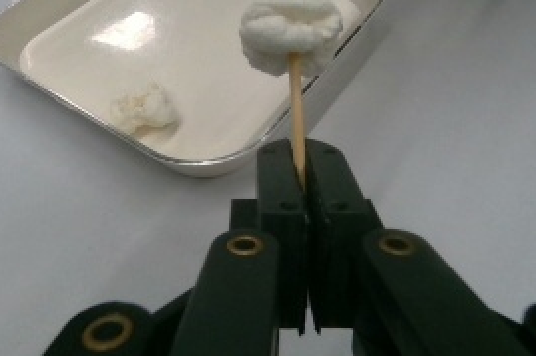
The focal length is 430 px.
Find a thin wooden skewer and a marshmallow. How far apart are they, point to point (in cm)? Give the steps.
Thin wooden skewer: at (301, 162), depth ≈ 9.2 cm
Marshmallow: at (289, 22), depth ≈ 9.8 cm
Difference across the image ≈ 3.2 cm
Depth difference = 9.8 - 9.2 = 0.6 cm
Straight-line distance = sqrt(difference across the image^2 + depth difference^2) = sqrt(3.2^2 + 0.6^2) = 3.3 cm
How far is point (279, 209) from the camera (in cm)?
7.6
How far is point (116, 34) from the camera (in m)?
0.219
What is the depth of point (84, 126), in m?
0.185
